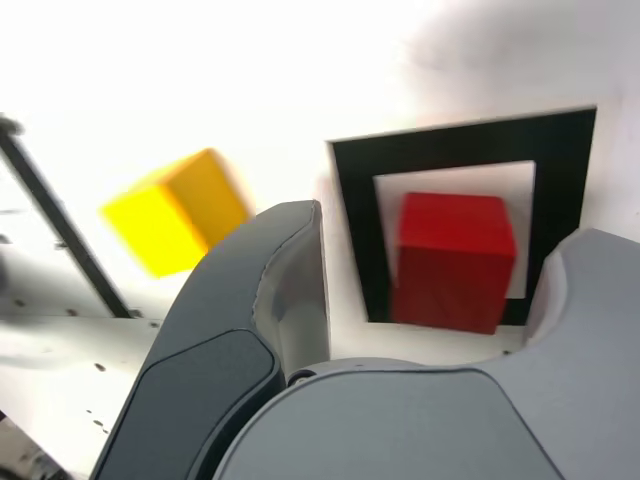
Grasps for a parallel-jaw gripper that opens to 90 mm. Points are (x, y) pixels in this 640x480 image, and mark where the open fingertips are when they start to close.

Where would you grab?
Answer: [[376, 241], [527, 252]]

